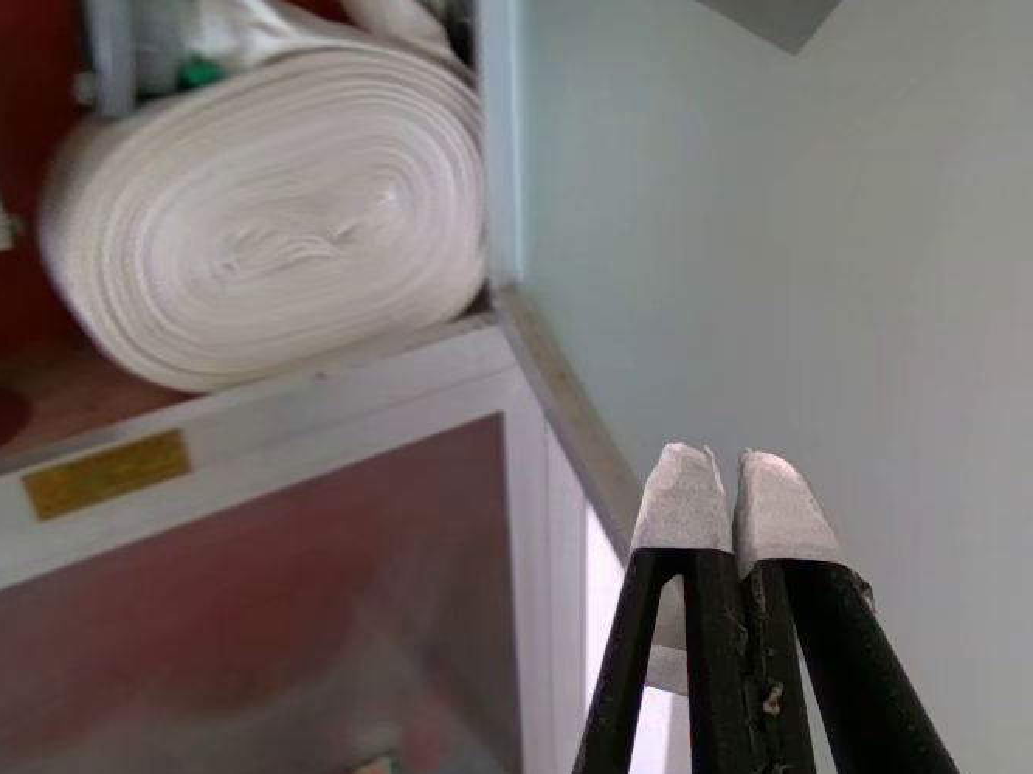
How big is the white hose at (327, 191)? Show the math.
True size ≈ 27.1 cm
Endpoints: (54, 277), (479, 145)
Apparent size = sqrt((479 - 54)^2 + (277 - 145)^2) = 445 px
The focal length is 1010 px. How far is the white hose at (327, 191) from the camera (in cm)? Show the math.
Depth = focal length * true size / apparent size = 1010 * 27.1 / 445 = 61.5 cm
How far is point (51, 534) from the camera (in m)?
0.610
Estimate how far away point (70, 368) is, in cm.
67.0
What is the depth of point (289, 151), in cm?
61.4
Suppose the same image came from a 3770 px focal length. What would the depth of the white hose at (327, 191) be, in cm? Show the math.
Depth = focal length * true size / apparent size = 3770 * 27.1 / 445 = 229.6 cm
